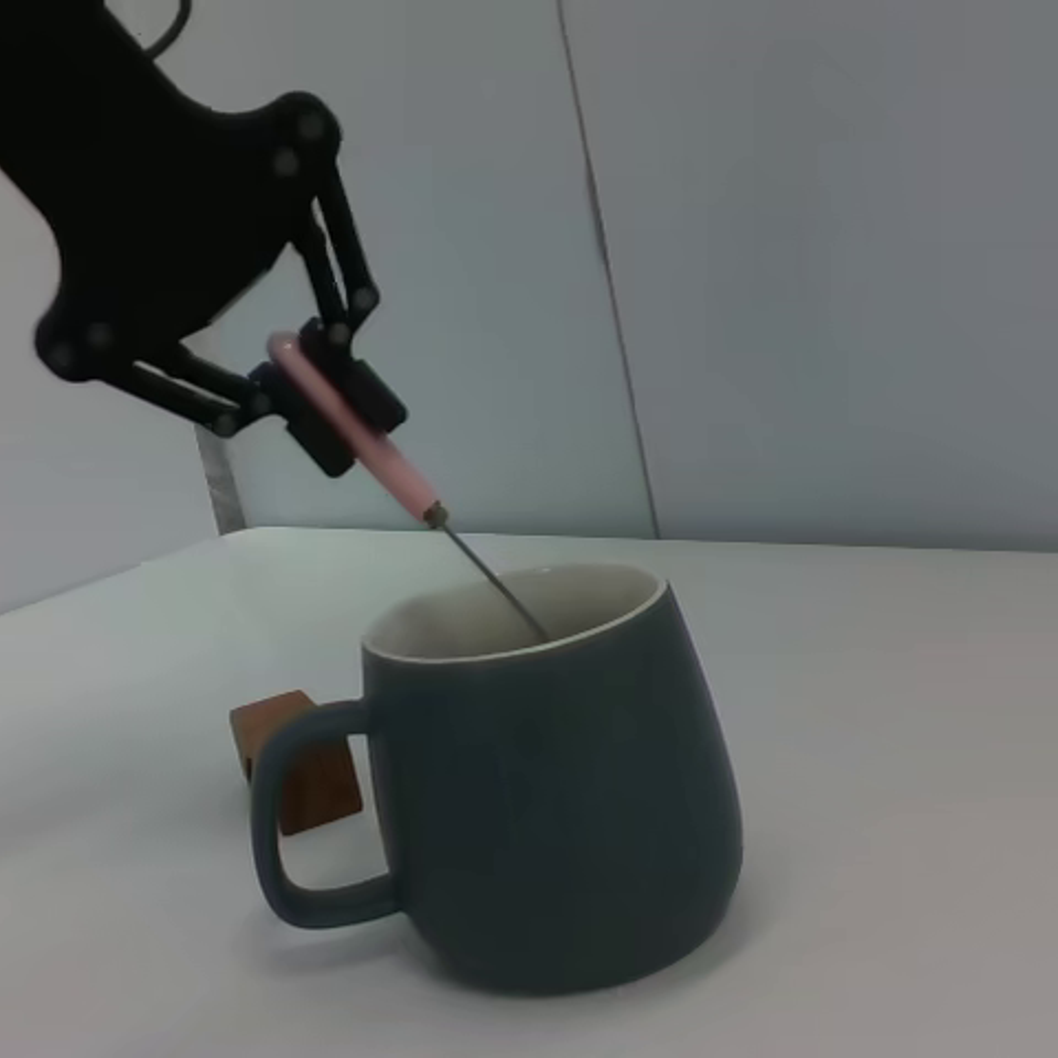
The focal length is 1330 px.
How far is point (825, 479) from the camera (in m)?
0.637
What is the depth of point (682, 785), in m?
0.320
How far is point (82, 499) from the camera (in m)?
0.959
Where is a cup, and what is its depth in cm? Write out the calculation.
Pixel: (556, 781)
Edge pixels: (255, 854), (724, 741)
Size in pixels = sqrt((724 - 255)^2 + (854 - 741)^2) = 482 px
Physical size ≈ 12.2 cm
Depth = focal length * physical size / size in pixels = 1330 * 12.2 / 482 = 33.7 cm
